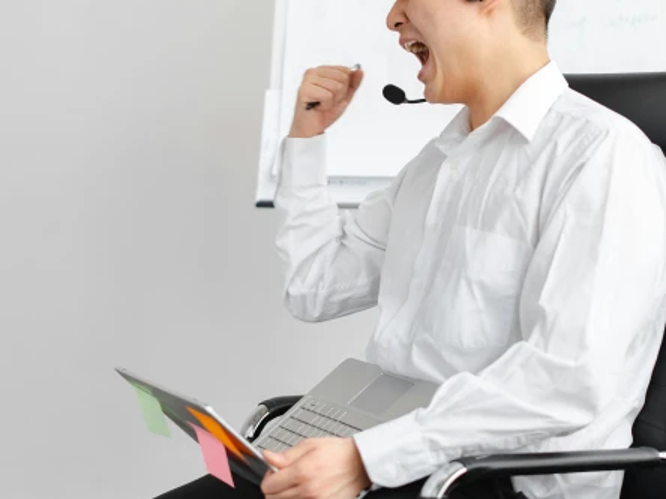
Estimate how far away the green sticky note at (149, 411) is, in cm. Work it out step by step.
Endpoints: (143, 388), (162, 436)
Actual size ≈ 5.5 cm
Apparent size = √((162 − 143)² + (436 − 388)²) = 52 px
Focal length ≈ 1230 px
Depth = focal length × actual size / apparent size = 1230 × 5.5 / 52 = 130.1 cm
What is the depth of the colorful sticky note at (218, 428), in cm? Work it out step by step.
Endpoints: (187, 405), (249, 457)
Actual size ≈ 7.6 cm
Apparent size = √((249 − 187)² + (457 − 405)²) = 81 px
Depth = focal length × actual size / apparent size = 1230 × 7.6 / 81 = 115.4 cm
